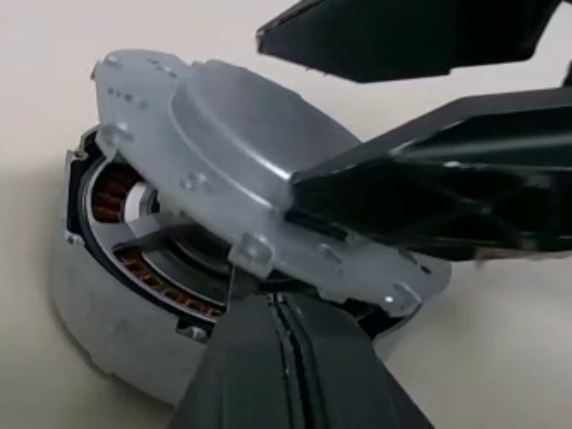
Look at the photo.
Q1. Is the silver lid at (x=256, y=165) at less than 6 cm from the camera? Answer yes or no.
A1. no

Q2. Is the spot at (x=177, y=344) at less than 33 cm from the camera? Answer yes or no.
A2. yes

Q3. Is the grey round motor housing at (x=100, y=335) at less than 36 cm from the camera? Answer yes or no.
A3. yes

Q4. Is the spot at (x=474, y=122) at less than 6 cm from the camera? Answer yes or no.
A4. no

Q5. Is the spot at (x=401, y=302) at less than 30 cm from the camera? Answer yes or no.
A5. yes

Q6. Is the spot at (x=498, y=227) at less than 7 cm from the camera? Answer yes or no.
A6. no

